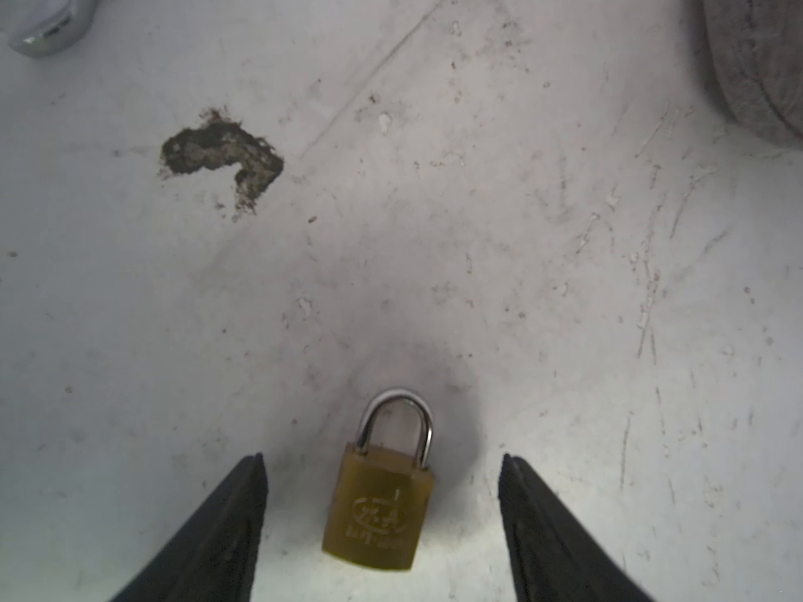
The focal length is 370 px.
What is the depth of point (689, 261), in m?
0.112
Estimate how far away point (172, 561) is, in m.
0.063
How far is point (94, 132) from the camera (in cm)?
9.8
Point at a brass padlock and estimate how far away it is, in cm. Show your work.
Position in the image: (383, 489)
Endpoints: (341, 466), (431, 489)
Span in pixels = √((431 - 341)² + (489 - 466)²) = 93 px
Actual span ≈ 2.4 cm
Depth = focal length · actual span / span in pixels = 370 · 2.4 / 93 = 9.5 cm
